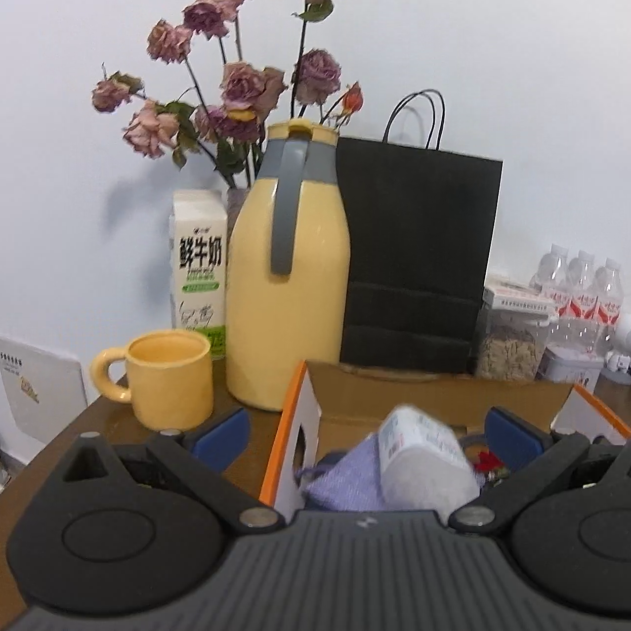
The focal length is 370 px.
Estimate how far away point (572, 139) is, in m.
0.541
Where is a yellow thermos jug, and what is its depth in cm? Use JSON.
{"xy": [289, 259], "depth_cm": 33.5}
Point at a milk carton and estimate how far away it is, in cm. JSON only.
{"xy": [198, 221], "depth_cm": 42.6}
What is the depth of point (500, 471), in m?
0.281
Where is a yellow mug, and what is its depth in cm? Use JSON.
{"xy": [182, 404], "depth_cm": 32.4}
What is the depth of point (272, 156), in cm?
34.7
